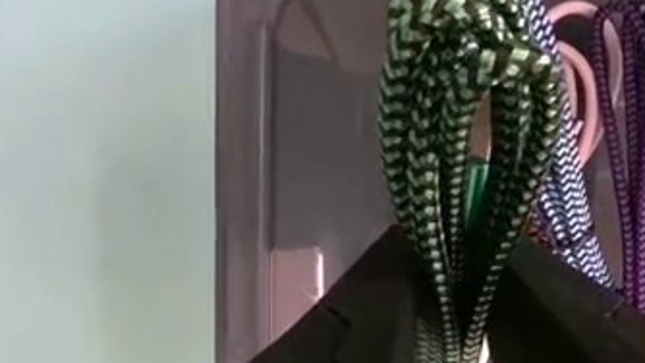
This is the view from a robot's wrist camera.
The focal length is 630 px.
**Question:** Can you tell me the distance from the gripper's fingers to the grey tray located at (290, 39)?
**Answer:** My estimate: 8.9 centimeters.

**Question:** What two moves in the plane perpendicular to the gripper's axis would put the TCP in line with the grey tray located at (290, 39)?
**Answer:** It's 4.1 centimeters to the left and 2.5 centimeters up in the gripper's frame.

